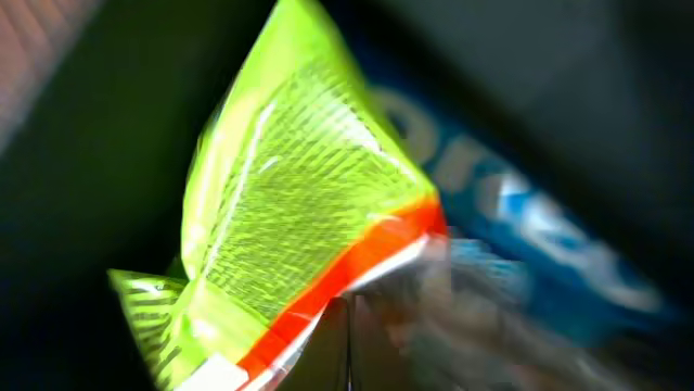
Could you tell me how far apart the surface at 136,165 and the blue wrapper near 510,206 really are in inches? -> 4.9 in.
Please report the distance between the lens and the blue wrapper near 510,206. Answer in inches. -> 4.8 in.
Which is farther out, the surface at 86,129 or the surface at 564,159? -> The surface at 564,159.
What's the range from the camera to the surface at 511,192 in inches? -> 4.8 in.
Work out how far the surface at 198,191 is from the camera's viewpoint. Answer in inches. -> 4.3 in.
